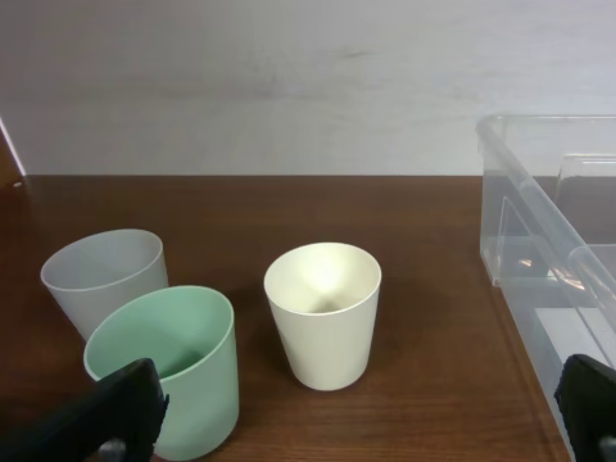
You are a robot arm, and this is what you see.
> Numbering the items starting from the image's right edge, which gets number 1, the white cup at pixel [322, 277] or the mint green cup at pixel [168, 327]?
the white cup
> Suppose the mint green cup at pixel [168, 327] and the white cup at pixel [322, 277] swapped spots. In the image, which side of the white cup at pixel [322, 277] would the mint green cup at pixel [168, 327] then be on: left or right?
right
